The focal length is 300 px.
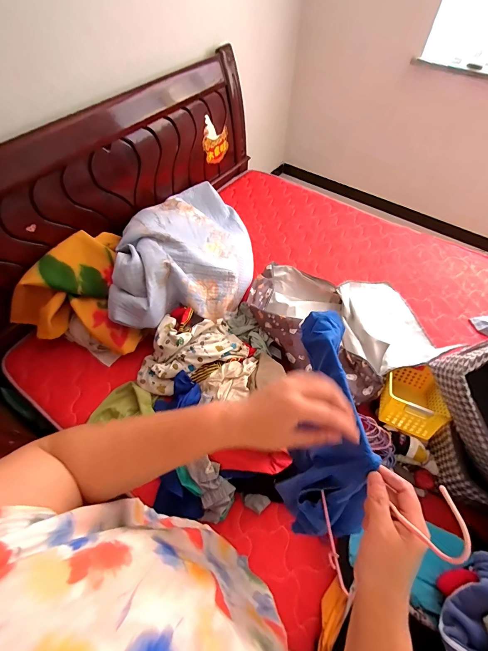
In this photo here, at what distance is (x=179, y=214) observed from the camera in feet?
4.222

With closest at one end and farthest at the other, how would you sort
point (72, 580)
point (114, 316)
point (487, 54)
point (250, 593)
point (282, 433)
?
point (72, 580) → point (282, 433) → point (250, 593) → point (114, 316) → point (487, 54)

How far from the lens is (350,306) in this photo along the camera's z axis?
4.025 ft

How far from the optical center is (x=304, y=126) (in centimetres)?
217.7

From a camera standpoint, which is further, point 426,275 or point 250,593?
point 426,275

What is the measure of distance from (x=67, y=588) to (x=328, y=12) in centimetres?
264.7

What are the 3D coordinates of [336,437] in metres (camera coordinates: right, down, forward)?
(0.102, 0.123, 0.328)

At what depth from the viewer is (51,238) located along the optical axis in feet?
3.809

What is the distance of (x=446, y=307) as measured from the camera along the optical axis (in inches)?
51.88

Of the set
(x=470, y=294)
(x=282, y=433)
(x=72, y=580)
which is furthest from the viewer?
(x=470, y=294)

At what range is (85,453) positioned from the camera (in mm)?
331

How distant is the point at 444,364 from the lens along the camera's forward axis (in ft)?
2.649

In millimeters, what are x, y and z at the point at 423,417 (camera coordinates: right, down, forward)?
(534, 272, 888)

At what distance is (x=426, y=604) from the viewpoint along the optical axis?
2.238ft

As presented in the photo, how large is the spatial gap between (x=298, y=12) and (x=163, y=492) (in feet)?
8.463

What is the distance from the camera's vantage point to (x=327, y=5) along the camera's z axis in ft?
5.774

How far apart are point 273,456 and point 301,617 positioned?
38.0 cm

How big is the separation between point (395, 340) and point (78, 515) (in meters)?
1.134

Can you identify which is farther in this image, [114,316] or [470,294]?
[470,294]

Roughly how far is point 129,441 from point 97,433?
0.142 feet

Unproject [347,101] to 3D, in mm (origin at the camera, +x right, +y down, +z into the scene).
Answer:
(721, -1565, 2088)

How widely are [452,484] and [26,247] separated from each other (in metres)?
1.593

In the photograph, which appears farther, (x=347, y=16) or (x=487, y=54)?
(x=347, y=16)
